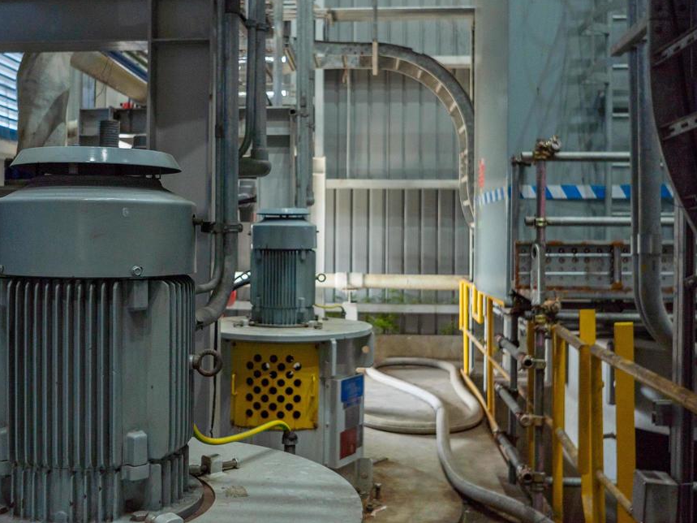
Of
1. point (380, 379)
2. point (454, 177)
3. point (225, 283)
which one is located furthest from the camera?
point (454, 177)

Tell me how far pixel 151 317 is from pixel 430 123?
10.7 meters

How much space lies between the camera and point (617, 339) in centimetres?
292

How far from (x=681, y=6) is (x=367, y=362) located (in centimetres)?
260

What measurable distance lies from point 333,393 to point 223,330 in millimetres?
741

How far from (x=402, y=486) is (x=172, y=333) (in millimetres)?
3871

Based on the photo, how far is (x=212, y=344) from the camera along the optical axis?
12.7 feet

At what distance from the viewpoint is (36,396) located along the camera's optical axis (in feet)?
4.80

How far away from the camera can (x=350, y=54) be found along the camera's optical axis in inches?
378

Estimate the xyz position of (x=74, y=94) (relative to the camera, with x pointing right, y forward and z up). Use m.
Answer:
(-2.72, 7.19, 1.65)

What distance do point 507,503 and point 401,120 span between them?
8256mm

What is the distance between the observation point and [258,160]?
4.77 m

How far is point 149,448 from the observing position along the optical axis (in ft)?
4.96

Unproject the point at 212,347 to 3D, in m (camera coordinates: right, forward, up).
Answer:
(-0.70, 3.84, -0.44)

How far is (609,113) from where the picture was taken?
6.95 m

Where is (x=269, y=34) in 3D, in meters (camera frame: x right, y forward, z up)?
(-1.11, 10.29, 3.18)

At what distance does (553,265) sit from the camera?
5673 mm

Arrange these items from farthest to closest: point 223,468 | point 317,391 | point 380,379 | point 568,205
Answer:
point 380,379 > point 568,205 > point 317,391 > point 223,468

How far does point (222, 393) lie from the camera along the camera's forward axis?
4.24 m

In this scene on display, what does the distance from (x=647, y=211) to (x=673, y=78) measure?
32.5 inches

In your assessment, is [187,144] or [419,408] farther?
[419,408]

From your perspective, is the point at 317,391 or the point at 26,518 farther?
the point at 317,391

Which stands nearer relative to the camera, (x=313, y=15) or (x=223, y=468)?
(x=223, y=468)
